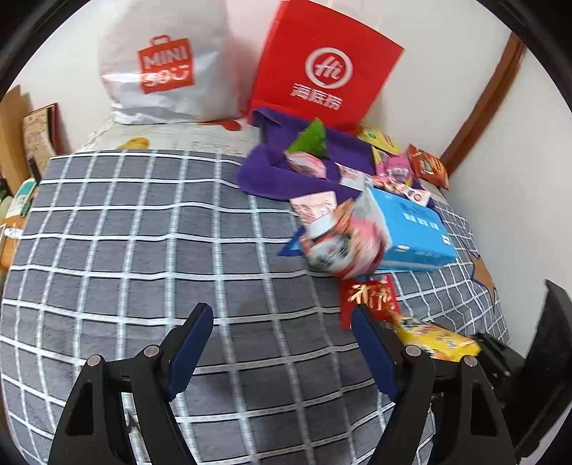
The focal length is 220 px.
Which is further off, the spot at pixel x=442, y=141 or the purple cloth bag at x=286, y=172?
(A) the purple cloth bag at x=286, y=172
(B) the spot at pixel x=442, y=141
B
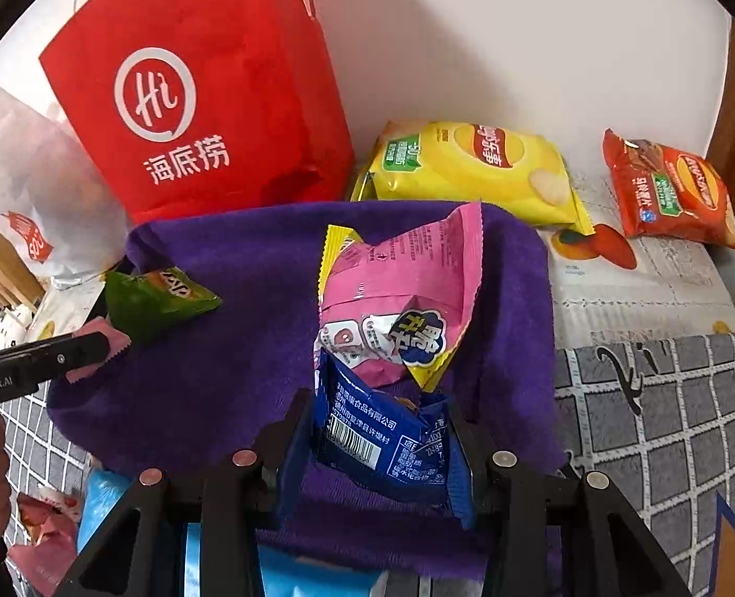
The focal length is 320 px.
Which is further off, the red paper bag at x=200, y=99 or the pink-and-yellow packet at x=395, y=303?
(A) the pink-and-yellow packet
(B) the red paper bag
B
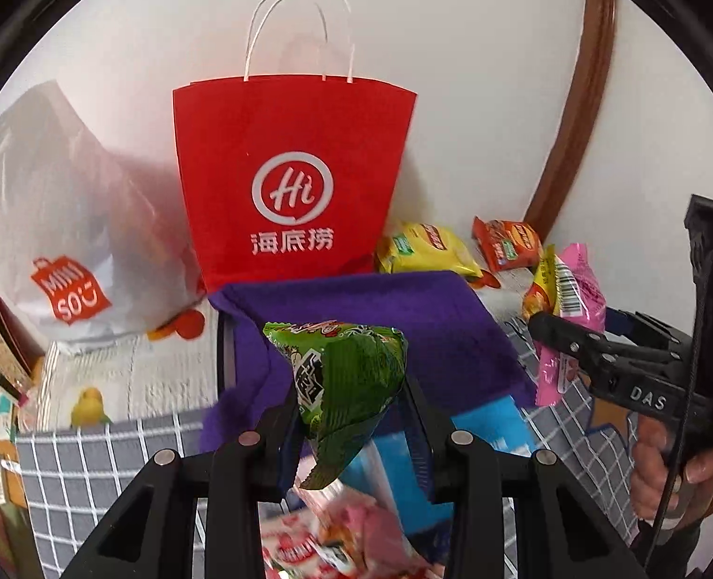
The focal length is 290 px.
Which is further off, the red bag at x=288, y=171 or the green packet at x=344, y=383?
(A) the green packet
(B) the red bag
B
